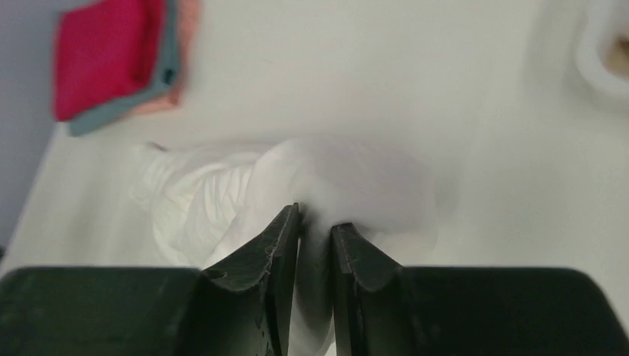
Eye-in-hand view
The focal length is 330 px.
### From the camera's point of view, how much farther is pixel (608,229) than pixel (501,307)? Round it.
27 cm.

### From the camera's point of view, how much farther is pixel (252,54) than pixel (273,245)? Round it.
41 cm.

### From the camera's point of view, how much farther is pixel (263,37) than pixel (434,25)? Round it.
10 cm.

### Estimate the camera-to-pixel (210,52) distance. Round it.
54 cm.

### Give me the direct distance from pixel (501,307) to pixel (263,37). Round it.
53 cm.

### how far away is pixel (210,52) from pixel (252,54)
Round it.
8 cm.

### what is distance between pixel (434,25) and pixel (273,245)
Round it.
40 cm.

